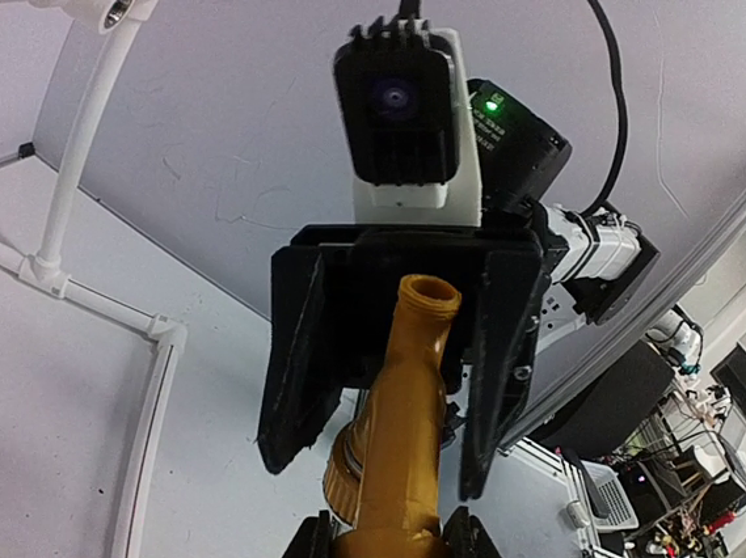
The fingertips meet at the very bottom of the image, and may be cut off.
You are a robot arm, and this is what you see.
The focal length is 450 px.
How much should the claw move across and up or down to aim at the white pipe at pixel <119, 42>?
Left 24 centimeters, up 17 centimeters.

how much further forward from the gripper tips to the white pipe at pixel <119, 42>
30 centimeters.

